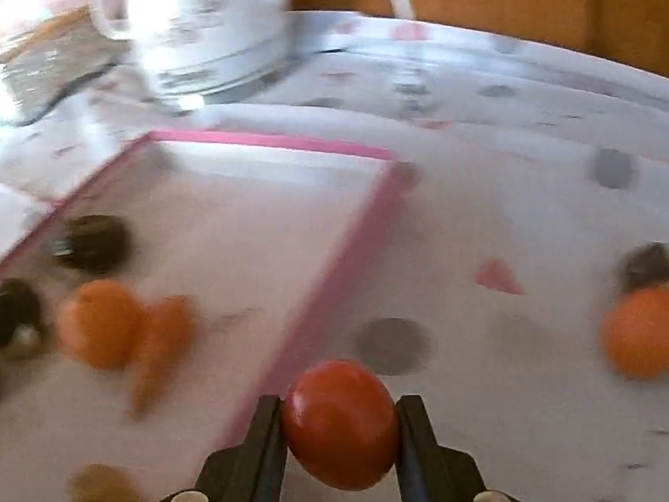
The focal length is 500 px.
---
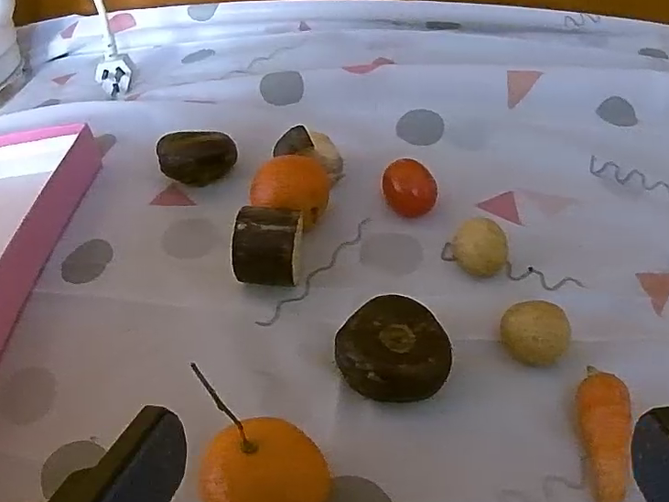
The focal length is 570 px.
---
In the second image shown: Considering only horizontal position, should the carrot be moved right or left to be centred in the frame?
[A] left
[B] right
[A] left
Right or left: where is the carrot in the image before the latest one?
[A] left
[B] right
[A] left
